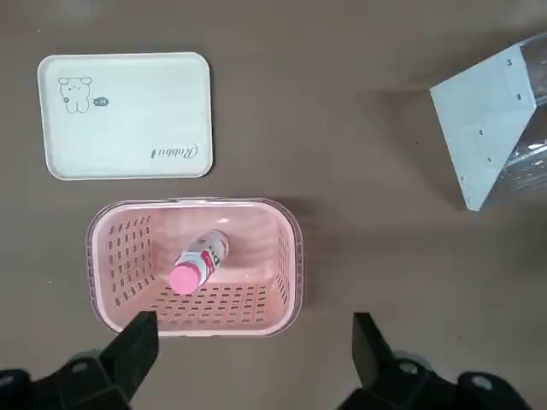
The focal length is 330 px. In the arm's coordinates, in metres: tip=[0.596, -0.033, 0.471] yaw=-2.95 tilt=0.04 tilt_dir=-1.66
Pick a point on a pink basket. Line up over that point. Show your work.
Pink basket: pixel (251, 298)
Going straight down, the gripper lands at: (272, 213)
Error right in the image ≈ -0.036 m
Error up in the image ≈ -0.141 m
Image right, in the arm's axes = (cos(yaw), sin(yaw)) = (cos(-2.95), sin(-2.95)) = (-0.982, -0.190)
Image up, in the arm's axes = (-sin(yaw), cos(yaw)) = (0.190, -0.982)
Move = error right × image right + error up × image up = -0.036 × (-0.982, -0.190) + (-0.141) × (0.190, -0.982) = (0.009, 0.145) m
New position = tip + move = (0.596, -0.033) + (0.009, 0.145) = (0.605, 0.112) m
Length of the move = √(0.009² + 0.145²) = 0.145 m
Lined up to begin with (within 0.02 m)? 0.145 ≥ 0.02, so no
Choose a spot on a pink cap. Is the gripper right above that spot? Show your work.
Pink cap: pixel (185, 278)
Going straight down, the gripper lands at: (272, 213)
Error right in the image ≈ -0.112 m
Error up in the image ≈ -0.063 m
Image right, in the arm's axes = (cos(yaw), sin(yaw)) = (cos(-2.95), sin(-2.95)) = (-0.982, -0.190)
Image up, in the arm's axes = (-sin(yaw), cos(yaw)) = (0.190, -0.982)
Move = error right × image right + error up × image up = -0.112 × (-0.982, -0.190) + (-0.063) × (0.190, -0.982) = (0.098, 0.083) m
New position = tip + move = (0.596, -0.033) + (0.098, 0.083) = (0.694, 0.050) m
Length of the move = √(0.098² + 0.083²) = 0.128 m
Lined up (within 0.02 m)? 0.128 ≥ 0.02, so no
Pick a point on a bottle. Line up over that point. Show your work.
Bottle: pixel (203, 255)
Going straight down, the gripper lands at: (272, 213)
Error right in the image ≈ -0.097 m
Error up in the image ≈ -0.044 m
Image right, in the arm's axes = (cos(yaw), sin(yaw)) = (cos(-2.95), sin(-2.95)) = (-0.982, -0.190)
Image up, in the arm's axes = (-sin(yaw), cos(yaw)) = (0.190, -0.982)
Move = error right × image right + error up × image up = -0.097 × (-0.982, -0.190) + (-0.044) × (0.190, -0.982) = (0.087, 0.062) m
New position = tip + move = (0.596, -0.033) + (0.087, 0.062) = (0.683, 0.029) m
Length of the move = √(0.087² + 0.062²) = 0.107 m
Lined up to begin with (within 0.02 m)? 0.107 ≥ 0.02, so no
